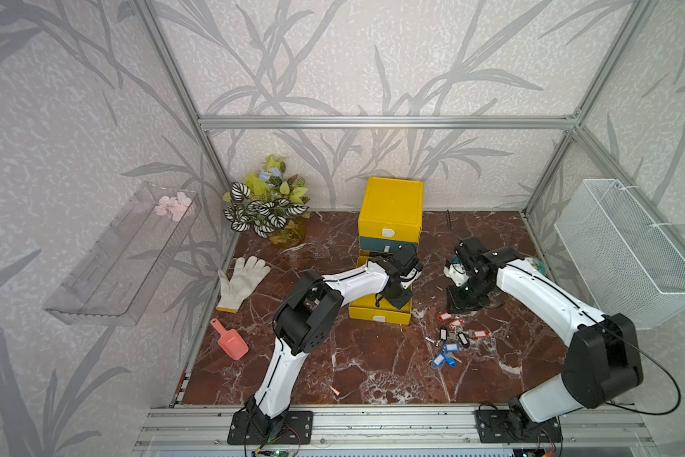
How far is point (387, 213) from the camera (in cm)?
91.5
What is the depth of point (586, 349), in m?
0.429
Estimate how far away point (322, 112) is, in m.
0.958
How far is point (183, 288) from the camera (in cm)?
92.4
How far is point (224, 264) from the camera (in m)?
1.123
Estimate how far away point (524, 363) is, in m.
0.857
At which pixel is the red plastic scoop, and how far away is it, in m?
(230, 340), 0.889 m
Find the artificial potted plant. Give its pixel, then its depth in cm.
(271, 203), 88.0 cm
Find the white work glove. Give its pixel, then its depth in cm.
(248, 273), 103.8 cm
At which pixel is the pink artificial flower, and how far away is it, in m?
(176, 206), 0.783 m
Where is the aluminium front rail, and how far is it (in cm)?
(584, 427), 76.4 cm
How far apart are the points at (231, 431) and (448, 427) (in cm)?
53.4
